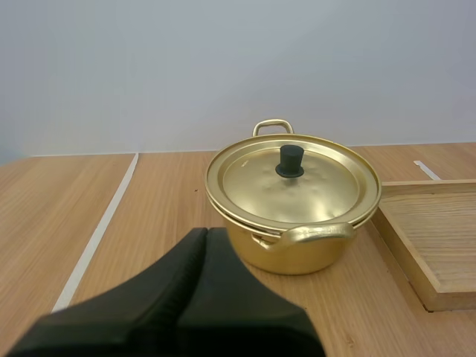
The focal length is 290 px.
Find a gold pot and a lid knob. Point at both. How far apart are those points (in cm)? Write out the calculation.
Gold pot: pixel (293, 195), depth: about 25.7 cm
Lid knob: pixel (288, 169), depth: about 27.7 cm
Difference across the image: about 2.4 cm
Depth difference = 27.7 - 25.7 = 2.0 cm
Total distance = sqrt(difference across the image^2 + depth difference^2) = sqrt(2.4^2 + 2.0^2) = 3.1 cm
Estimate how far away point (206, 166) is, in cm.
45.5
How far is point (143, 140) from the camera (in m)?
0.48
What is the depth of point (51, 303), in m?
0.25
